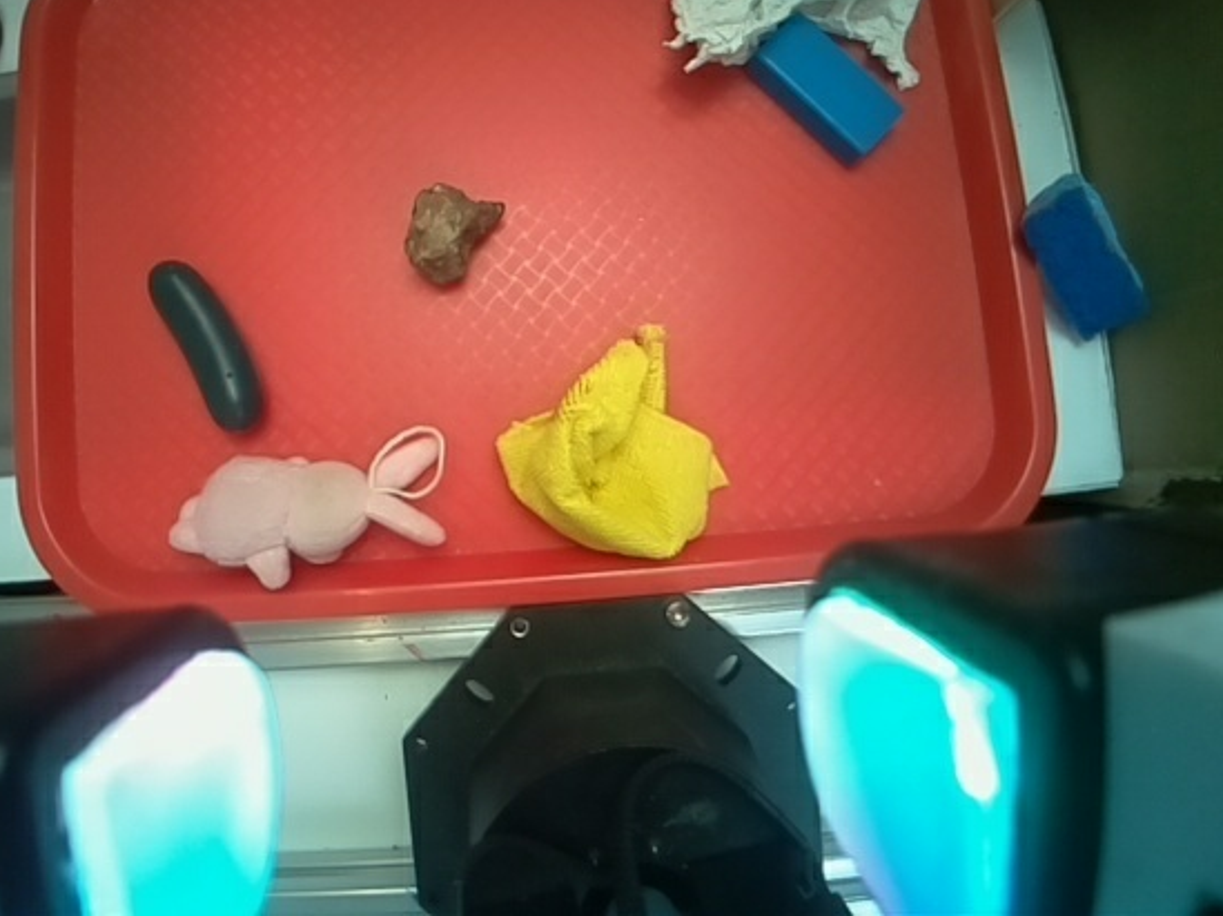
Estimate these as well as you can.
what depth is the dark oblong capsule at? 29.1cm
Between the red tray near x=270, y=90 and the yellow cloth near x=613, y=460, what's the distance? 22.2cm
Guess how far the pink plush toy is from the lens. 28.0cm
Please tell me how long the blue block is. 6.6cm
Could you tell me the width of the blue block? 3.6cm
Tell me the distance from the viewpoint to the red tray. 32.1cm
